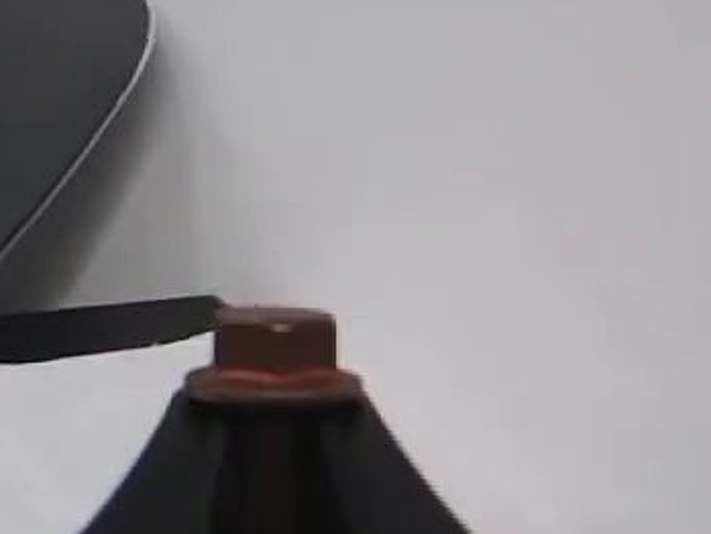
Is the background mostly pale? Yes, mostly pale grey.
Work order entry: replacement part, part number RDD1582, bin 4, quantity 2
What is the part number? RDD1582
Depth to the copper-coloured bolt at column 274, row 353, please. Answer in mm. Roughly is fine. around 112 millimetres
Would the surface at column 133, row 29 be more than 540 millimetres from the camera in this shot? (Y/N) Y
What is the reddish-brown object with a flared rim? It looks like the head of a flanged hex bolt.
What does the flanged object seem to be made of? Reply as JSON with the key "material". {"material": "metal"}
